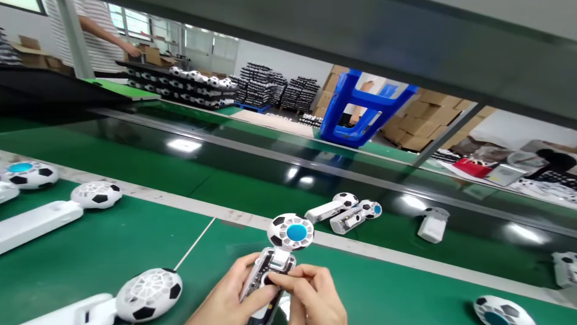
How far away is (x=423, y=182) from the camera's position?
117.5 centimetres

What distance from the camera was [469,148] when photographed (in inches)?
256.38

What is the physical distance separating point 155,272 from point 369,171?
1164 millimetres

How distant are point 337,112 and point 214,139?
66.9 cm

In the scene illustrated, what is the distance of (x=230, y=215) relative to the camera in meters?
0.383

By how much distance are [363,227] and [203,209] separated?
1.326 ft

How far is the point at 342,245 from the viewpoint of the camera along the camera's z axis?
0.384 meters

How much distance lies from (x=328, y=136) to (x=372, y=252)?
850 mm

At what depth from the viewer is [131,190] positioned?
1.221 ft

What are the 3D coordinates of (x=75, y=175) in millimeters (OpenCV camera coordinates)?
(-440, 34, 369)

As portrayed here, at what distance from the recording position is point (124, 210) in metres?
0.322

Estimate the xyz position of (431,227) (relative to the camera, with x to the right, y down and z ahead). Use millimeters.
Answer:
(375, 228, 498)

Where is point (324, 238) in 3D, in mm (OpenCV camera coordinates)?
(76, 214, 392)

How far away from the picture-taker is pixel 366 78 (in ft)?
5.859

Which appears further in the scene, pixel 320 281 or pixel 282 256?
pixel 282 256

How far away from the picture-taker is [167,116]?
1.200m

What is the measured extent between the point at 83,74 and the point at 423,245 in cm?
173.4

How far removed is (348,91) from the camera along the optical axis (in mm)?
966

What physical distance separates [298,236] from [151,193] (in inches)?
13.24
